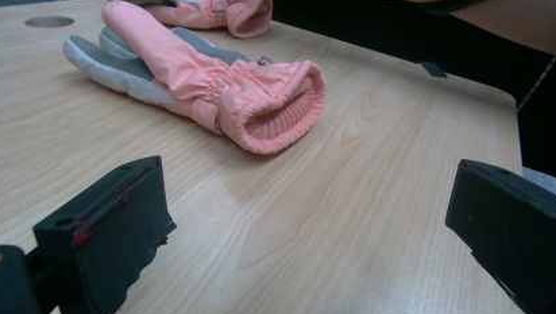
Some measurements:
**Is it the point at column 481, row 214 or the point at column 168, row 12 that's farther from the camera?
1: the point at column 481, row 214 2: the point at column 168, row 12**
2

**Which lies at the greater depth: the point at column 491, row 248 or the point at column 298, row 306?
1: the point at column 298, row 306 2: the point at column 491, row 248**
1

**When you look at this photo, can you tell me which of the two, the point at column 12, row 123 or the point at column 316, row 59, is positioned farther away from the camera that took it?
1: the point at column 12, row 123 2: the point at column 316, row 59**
2

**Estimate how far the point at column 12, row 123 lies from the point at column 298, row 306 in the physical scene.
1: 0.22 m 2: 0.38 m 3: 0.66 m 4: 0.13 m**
1

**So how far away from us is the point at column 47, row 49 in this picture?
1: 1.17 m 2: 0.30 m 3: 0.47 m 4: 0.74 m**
2

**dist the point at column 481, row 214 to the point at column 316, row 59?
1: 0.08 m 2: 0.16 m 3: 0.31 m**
3

